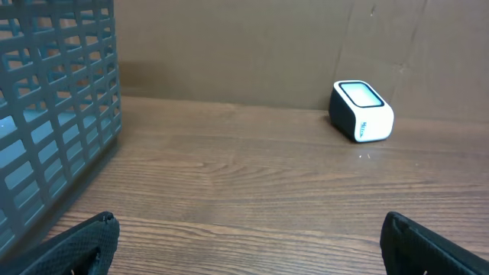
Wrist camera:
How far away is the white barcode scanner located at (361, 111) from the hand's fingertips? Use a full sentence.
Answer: The white barcode scanner located at (361, 111) is located 42.7 cm from the end effector's fingertips.
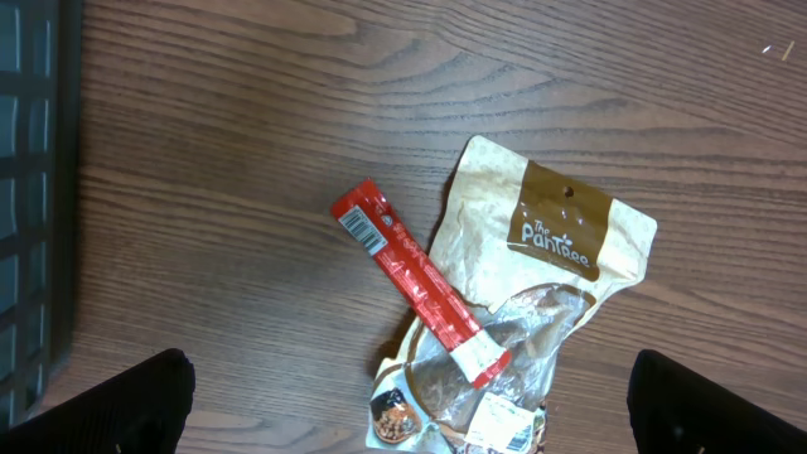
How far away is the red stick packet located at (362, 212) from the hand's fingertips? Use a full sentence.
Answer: The red stick packet located at (362, 212) is located 18.3 cm from the end effector's fingertips.
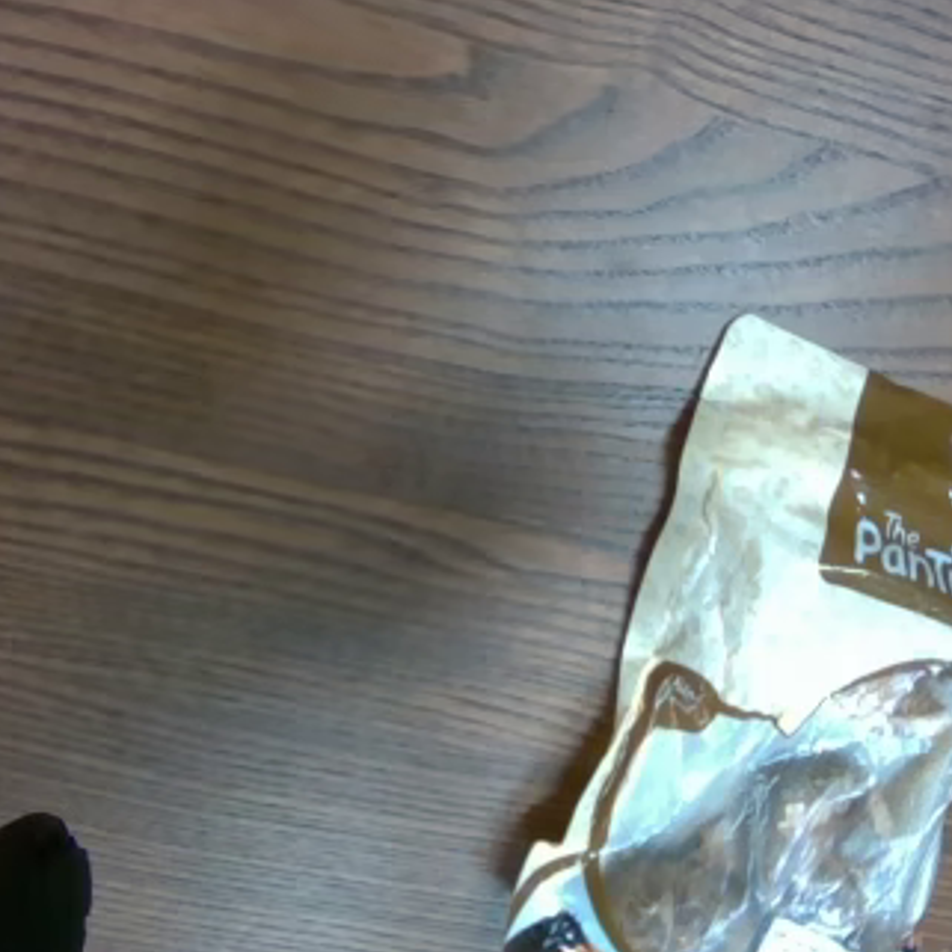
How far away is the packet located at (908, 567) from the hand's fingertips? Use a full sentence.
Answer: The packet located at (908, 567) is located 19.6 cm from the end effector's fingertips.
